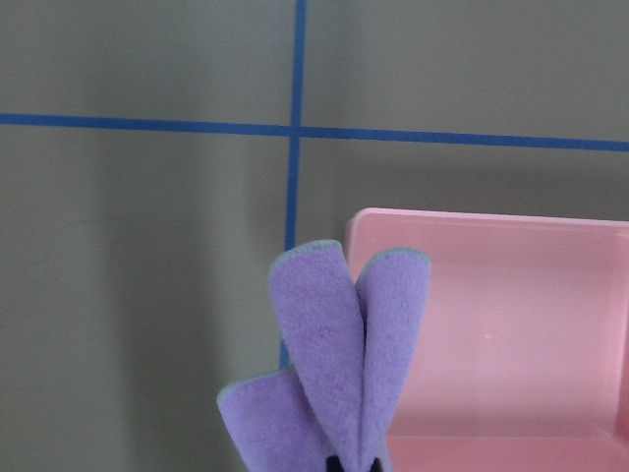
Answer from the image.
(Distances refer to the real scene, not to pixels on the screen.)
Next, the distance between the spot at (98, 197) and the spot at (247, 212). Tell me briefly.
5.5 in or so.
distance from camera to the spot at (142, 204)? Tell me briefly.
Around 17.0 in.
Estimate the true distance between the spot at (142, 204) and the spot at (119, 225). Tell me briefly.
Just about 1.2 in.
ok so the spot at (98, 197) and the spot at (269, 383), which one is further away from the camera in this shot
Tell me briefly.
The spot at (98, 197) is the more distant one.
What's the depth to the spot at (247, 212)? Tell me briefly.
It's about 17.2 in away.
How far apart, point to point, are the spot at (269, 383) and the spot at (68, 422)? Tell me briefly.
Roughly 13.1 in.
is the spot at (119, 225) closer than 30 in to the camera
Yep
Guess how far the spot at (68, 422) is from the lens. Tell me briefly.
Around 17.3 in.
